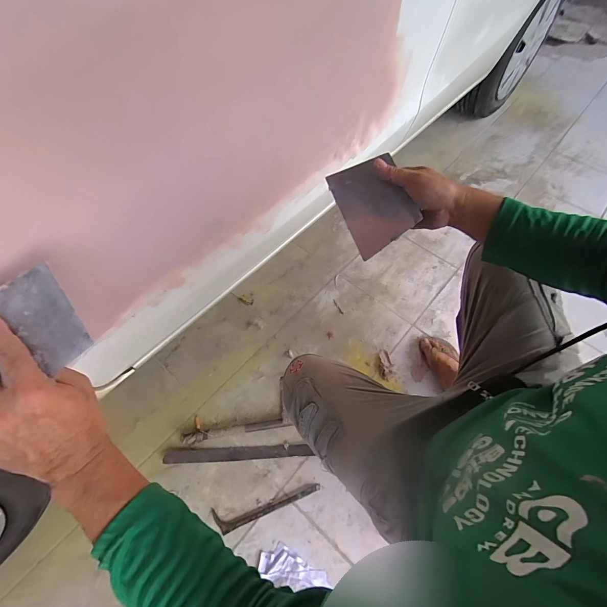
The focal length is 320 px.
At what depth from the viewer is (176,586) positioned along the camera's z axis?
0.889 feet

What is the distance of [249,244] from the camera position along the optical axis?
68.1cm

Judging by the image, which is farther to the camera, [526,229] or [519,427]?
[526,229]

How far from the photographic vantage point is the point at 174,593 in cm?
26.8

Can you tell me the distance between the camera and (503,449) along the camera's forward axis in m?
0.263

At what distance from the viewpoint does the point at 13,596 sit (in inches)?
27.60

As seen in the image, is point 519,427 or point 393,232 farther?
point 393,232

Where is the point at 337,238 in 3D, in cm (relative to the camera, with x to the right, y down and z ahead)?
(13.0, -24.5, 122.0)

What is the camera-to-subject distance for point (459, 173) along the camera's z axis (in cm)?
143.6

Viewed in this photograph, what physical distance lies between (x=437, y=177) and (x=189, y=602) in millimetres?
532

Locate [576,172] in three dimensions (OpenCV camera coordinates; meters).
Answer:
(1.226, -0.589, 1.456)

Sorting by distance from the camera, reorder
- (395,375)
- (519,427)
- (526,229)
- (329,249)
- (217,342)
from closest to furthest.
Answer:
(519,427)
(526,229)
(395,375)
(217,342)
(329,249)

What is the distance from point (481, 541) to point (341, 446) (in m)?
0.388

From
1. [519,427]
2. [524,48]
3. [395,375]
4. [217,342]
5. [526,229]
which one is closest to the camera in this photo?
[519,427]

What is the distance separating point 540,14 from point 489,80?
0.844ft

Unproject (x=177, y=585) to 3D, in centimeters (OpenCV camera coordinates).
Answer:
(-10.6, 23.6, 27.2)

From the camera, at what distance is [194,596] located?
272 millimetres

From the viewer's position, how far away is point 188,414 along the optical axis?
0.900 m

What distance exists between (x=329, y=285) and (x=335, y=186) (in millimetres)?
625

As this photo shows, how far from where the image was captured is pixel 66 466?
290mm

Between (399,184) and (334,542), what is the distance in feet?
2.547

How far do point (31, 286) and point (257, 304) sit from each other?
2.591ft
